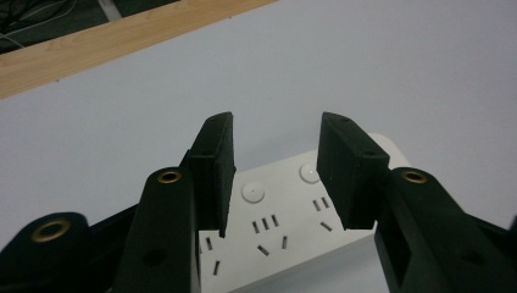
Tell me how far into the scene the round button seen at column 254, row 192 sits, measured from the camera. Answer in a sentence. The depth of the round button seen at column 254, row 192 is 0.173 meters.
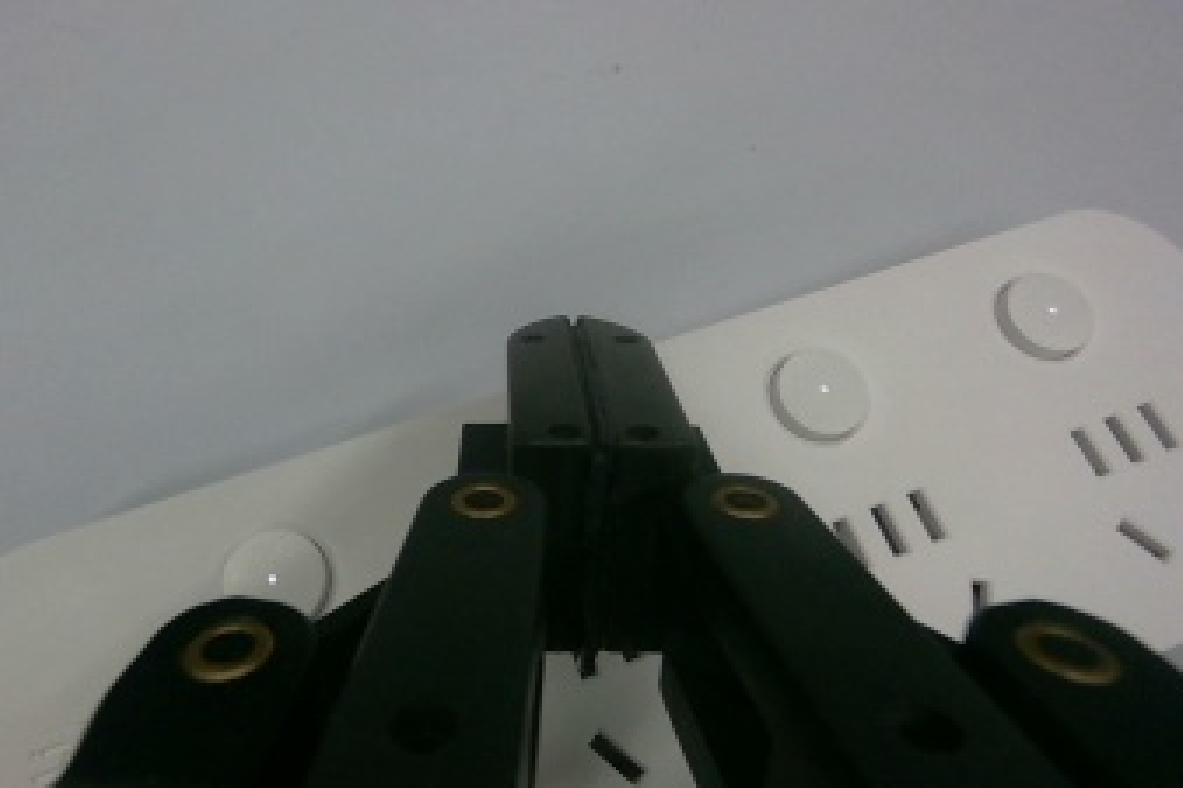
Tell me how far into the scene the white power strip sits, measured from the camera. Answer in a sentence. The depth of the white power strip is 0.118 meters.
